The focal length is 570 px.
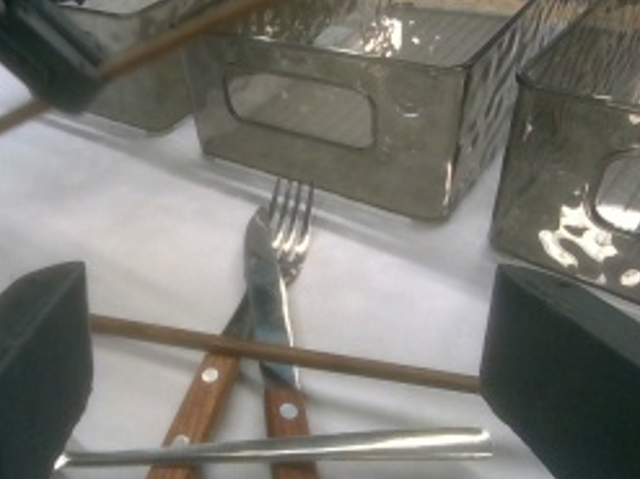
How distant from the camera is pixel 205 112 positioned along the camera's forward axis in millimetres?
305

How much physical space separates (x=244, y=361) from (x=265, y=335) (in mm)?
13

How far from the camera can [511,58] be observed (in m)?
0.264

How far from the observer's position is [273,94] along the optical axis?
0.943 ft

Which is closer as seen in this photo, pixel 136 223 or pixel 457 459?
pixel 457 459

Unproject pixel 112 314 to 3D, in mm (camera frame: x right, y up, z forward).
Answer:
(-91, -33, 235)

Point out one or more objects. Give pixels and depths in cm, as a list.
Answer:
- trays [413, 34]: 43.6 cm

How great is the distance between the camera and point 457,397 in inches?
7.92

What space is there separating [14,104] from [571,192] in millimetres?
381

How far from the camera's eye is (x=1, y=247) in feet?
0.898

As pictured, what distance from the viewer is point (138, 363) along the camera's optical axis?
0.704 feet

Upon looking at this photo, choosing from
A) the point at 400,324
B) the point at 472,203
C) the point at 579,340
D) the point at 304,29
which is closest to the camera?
the point at 579,340

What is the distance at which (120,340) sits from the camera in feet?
0.734

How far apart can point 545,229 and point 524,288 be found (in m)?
0.147

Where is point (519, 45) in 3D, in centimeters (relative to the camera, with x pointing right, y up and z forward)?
(8.7, 8.6, 26.8)

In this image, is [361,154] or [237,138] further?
[237,138]

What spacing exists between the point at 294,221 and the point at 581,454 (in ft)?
0.673

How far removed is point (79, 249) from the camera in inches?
10.63
